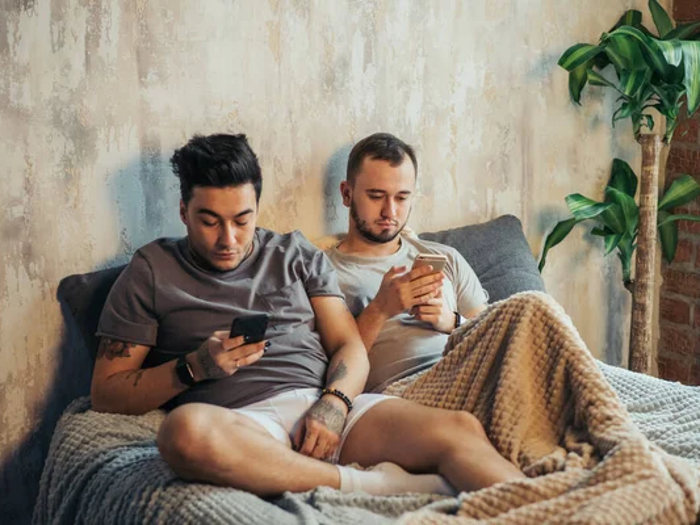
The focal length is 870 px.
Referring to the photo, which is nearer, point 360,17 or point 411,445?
point 411,445

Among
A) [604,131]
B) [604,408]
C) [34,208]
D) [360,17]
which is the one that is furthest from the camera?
[604,131]

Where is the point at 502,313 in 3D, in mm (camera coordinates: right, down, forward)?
(331, 110, 1901)

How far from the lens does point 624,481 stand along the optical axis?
144 cm

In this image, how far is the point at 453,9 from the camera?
270cm

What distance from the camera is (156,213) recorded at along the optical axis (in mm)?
2265

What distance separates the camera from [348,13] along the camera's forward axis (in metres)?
2.50

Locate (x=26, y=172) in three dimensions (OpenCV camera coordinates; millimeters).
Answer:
(-761, -212, 2050)

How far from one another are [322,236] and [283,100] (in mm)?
394

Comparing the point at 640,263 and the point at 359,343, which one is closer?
the point at 359,343

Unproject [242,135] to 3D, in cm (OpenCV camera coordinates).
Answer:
(-26, -30, 207)

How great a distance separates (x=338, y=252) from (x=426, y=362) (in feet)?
1.32

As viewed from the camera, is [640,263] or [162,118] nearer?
[162,118]

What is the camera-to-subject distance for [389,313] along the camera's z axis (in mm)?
2153

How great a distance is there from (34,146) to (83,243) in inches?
10.4

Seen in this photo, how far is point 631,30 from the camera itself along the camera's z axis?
2.66 metres

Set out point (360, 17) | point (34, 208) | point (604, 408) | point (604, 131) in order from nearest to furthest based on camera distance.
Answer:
point (604, 408), point (34, 208), point (360, 17), point (604, 131)

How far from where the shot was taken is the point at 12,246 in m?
2.06

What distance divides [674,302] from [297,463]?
205cm

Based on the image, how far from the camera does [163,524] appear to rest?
60.6 inches

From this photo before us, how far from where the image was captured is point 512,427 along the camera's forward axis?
5.79 ft

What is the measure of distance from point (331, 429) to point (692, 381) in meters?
1.88

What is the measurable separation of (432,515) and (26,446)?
3.87ft
